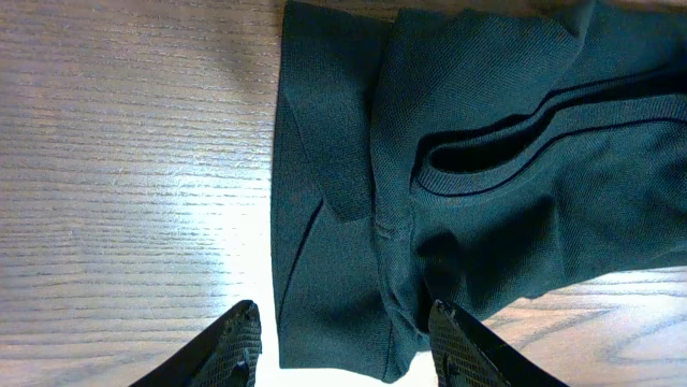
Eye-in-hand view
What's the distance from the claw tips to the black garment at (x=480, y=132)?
10.6 cm

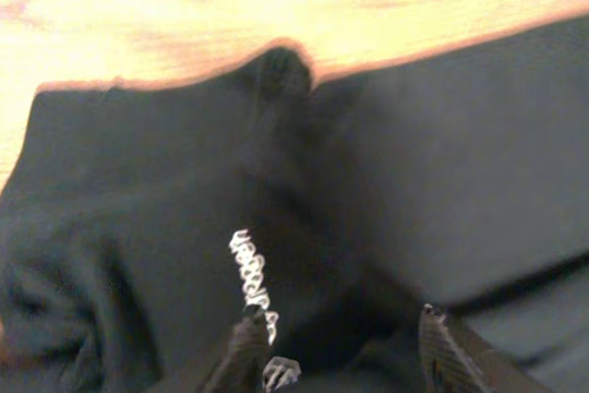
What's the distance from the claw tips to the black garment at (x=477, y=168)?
16.5 cm

